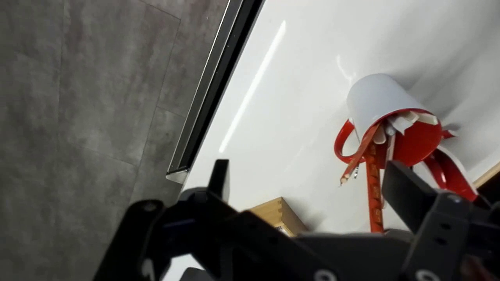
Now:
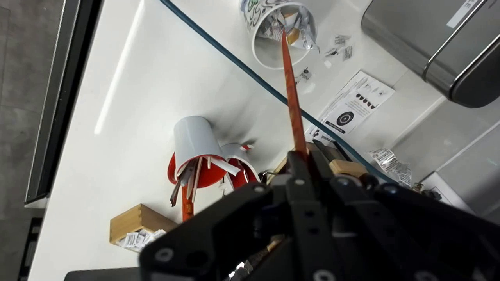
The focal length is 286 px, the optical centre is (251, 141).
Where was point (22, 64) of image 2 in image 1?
[179, 70]
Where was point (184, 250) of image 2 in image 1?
on the gripper
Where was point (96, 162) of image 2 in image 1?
[248, 127]
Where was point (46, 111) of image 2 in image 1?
[210, 59]
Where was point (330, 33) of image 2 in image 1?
out of view
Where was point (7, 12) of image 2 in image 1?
[178, 22]
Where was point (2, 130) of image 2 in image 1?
[153, 129]
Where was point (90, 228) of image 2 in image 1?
hidden
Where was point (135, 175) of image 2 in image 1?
[285, 154]
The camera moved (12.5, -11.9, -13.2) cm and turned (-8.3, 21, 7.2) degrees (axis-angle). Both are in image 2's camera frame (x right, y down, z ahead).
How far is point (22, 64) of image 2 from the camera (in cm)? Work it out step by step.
In image 1: (179, 70)
Lens distortion: small
Corrected for the turn = (179, 70) rotated by (8.3, -21, -7.2) degrees = (27, 24)
Disparity in y = 24 - 64 = -40 px
Pixels from centre = 24 - 141 = -117 px
Depth = (focal length × move down - pixels from centre × move ahead) / disparity = (286 × (-11.9) - (-117) × (-13.2)) / (-40) = (-3403.4 - 1544.4) / (-40) = -4947.8 / (-40) = 123.7 cm
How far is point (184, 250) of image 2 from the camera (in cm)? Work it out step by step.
In image 1: it moves with the camera, so can't triangulate
Depth ≈ 8.6 cm
